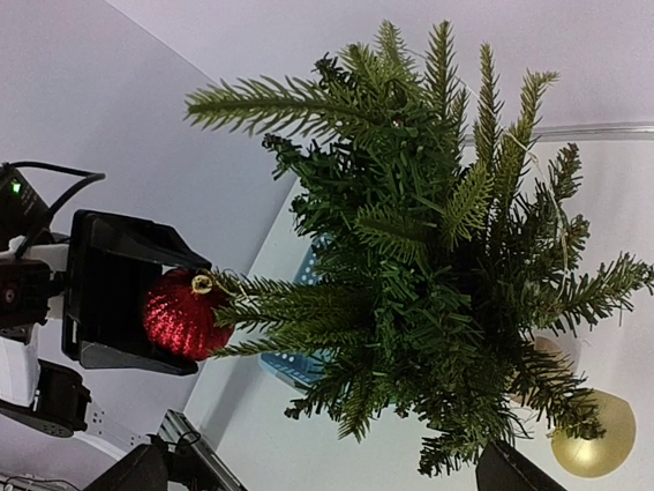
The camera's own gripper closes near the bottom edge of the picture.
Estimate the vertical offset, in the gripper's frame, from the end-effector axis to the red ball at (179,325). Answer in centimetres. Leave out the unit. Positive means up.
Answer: -3.2
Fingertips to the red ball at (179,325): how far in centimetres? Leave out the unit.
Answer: 13.9
